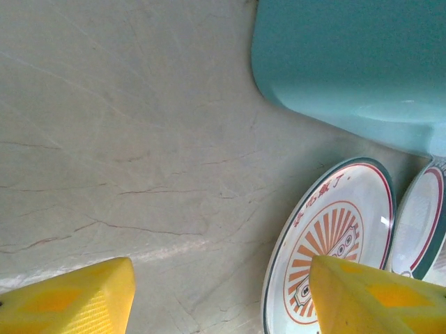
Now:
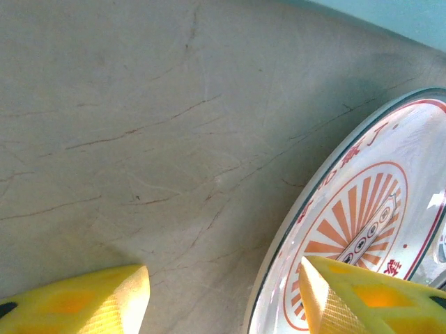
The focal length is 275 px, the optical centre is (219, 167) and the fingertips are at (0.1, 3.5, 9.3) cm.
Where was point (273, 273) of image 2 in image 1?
[277, 263]
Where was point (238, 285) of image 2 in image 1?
[257, 267]
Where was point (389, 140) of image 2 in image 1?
[346, 187]
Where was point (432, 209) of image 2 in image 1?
[381, 242]
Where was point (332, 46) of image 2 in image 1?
[312, 132]
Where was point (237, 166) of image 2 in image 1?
[264, 187]
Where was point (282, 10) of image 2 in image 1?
[290, 115]
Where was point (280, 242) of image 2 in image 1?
[283, 237]
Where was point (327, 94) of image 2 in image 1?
[310, 155]
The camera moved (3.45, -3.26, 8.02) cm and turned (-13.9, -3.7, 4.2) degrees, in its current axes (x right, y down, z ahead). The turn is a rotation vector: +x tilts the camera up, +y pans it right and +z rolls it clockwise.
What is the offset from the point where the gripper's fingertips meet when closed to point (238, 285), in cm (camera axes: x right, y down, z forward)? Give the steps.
Same point in image 1: (257, 267)
Lens distortion: small
Corrected for the turn = (257, 267) rotated by (13.9, 3.7, -4.2) degrees = (277, 194)
Disparity in y = 194 - 285 = -91 px
Pixels from centre = 194 - 167 = 27 px
Depth = (focal length * move down - pixels from centre * move ahead) / disparity = (275 * (-3.26) - 27 * 8.02) / (-91) = (-896.5 - 216.54) / (-91) = -1113.04 / (-91) = 12.2 cm
Right of the camera = (x - centre x) * depth / focal length = (238 - 219) * 12.2 / 275 = 0.8 cm
Down from the camera = (y - centre y) * depth / focal length = (285 - 167) * 12.2 / 275 = 5.2 cm
From the fingertips = (right, down, depth) - fingertips = (0.8, 5.2, 12.2) - (0.1, 3.5, 9.3) = (0.7, 1.7, 2.9) cm
Would closing now pinch that exact spot? no
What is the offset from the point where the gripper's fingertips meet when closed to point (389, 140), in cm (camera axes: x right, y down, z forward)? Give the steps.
Same point in image 1: (346, 187)
Lens distortion: small
Corrected for the turn = (346, 187) rotated by (13.9, 3.7, -4.2) degrees = (369, 109)
Disparity in y = 109 - 140 = -31 px
Pixels from centre = 109 - 167 = -58 px
Depth = (focal length * move down - pixels from centre * move ahead) / disparity = (275 * (-3.26) - (-58) * 8.02) / (-31) = (-896.5 - (-465.16)) / (-31) = -431.34 / (-31) = 13.9 cm
Right of the camera ~ 8.8 cm
Down from the camera ~ -1.4 cm
From the fingertips = (right, down, depth) - fingertips = (8.8, -1.4, 13.9) - (0.1, 3.5, 9.3) = (8.7, -4.9, 4.6) cm
Would closing now pinch that exact spot? no
